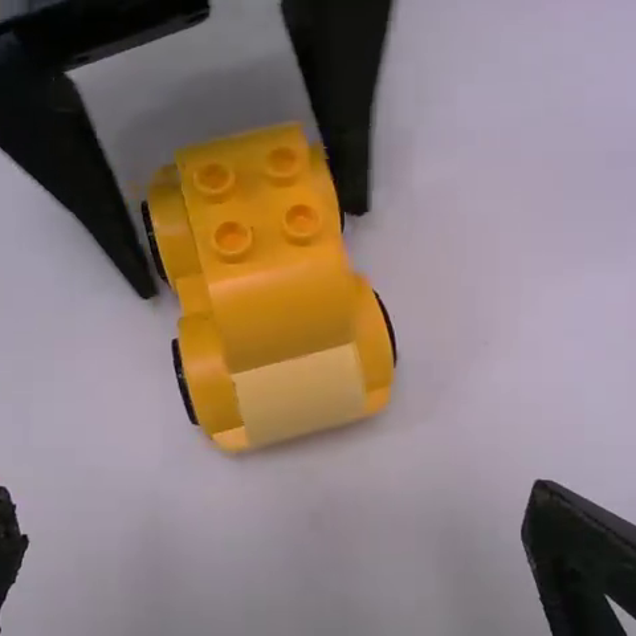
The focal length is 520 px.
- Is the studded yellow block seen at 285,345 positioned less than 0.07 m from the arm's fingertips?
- yep
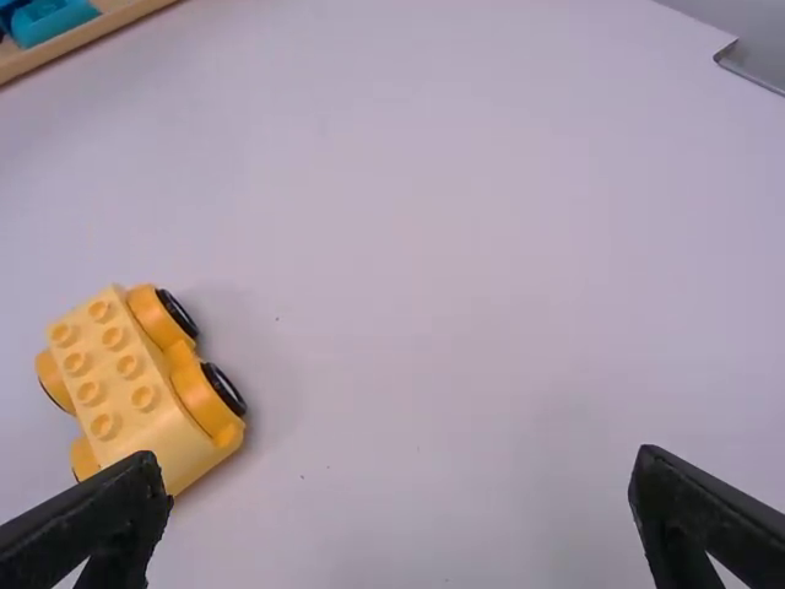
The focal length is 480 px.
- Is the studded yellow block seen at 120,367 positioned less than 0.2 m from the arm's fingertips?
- yep
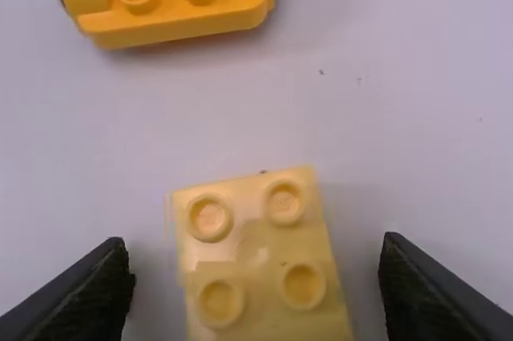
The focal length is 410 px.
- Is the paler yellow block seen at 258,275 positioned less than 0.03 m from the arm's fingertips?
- yep
